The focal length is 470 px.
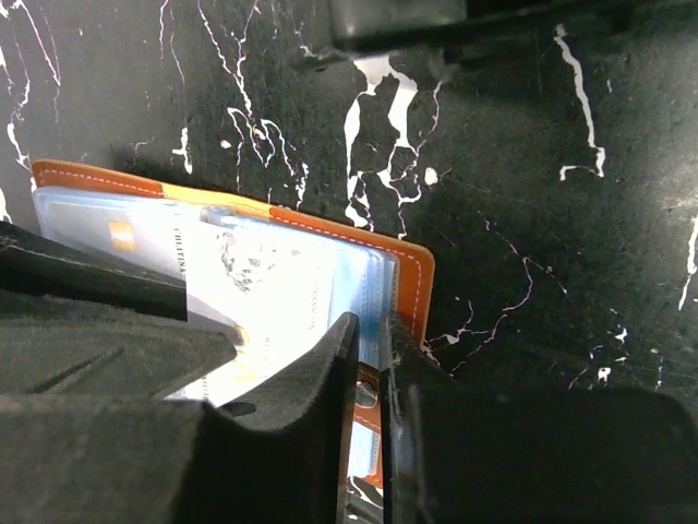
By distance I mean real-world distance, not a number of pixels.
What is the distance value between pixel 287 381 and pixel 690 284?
9.7cm

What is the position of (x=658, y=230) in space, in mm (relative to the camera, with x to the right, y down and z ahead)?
(73, -7, 106)

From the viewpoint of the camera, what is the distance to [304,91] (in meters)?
0.138

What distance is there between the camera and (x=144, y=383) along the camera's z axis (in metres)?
0.155

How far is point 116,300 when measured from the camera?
0.174 meters

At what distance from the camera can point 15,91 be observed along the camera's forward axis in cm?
20.5

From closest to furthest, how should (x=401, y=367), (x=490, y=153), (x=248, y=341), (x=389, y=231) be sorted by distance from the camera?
(x=401, y=367) → (x=490, y=153) → (x=389, y=231) → (x=248, y=341)

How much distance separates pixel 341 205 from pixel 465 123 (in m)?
0.046

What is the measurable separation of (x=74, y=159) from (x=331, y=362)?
0.164 meters

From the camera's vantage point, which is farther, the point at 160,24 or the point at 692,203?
the point at 160,24

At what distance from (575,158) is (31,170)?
8.92 inches

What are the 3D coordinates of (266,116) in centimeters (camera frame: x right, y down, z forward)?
(-2.5, -4.5, 14.8)

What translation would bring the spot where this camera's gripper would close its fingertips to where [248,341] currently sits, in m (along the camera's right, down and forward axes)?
(-0.043, 0.010, 0.029)

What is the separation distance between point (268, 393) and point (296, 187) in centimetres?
8.4

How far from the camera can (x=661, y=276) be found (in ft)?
0.357

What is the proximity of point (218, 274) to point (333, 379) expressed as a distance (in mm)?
88

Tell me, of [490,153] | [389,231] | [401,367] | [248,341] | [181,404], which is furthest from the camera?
[248,341]

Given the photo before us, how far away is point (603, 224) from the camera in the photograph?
111 mm

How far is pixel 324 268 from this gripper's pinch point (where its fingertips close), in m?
0.022

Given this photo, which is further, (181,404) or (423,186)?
(423,186)

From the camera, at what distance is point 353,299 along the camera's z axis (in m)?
0.154

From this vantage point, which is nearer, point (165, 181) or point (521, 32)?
point (521, 32)

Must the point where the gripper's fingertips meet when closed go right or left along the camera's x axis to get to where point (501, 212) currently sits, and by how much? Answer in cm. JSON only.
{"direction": "right", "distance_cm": 3.5}

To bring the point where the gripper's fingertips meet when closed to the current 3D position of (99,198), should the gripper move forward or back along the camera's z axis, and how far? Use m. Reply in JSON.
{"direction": "forward", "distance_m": 0.033}

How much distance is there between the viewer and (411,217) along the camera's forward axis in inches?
5.39

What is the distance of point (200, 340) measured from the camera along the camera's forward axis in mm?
160

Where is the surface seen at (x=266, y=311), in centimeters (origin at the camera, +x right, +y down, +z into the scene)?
(-2.9, 1.8, 17.0)
